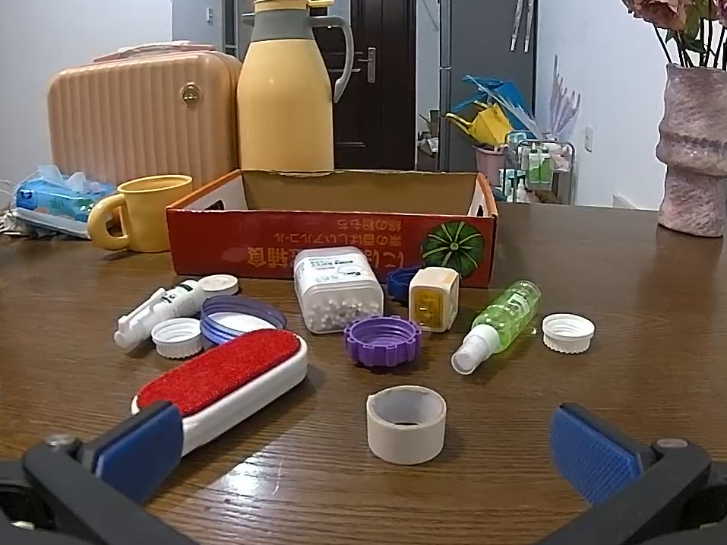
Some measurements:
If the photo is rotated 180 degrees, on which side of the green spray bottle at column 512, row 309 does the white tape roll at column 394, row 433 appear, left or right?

right

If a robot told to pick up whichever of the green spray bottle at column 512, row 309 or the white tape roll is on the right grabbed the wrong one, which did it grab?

the white tape roll

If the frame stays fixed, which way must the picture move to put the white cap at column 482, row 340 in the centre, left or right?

left

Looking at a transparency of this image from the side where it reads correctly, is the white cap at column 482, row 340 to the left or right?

right

